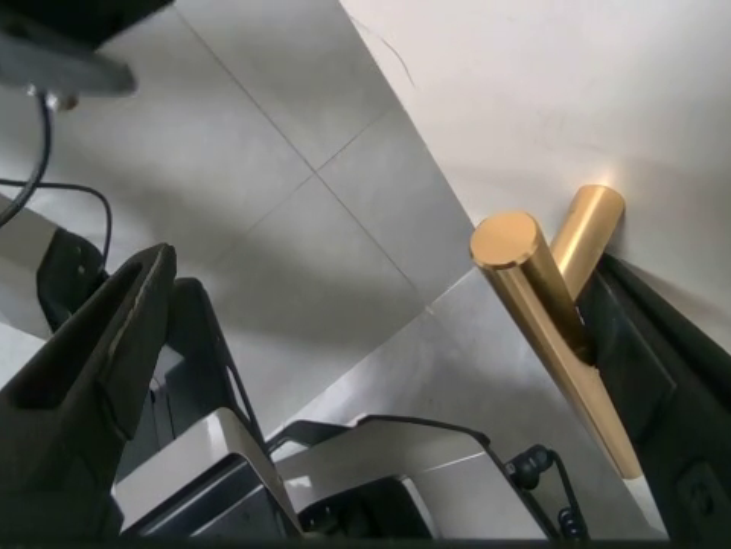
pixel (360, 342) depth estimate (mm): 894
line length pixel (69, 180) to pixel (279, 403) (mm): 538
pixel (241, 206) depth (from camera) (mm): 645
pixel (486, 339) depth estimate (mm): 851
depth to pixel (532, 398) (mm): 764
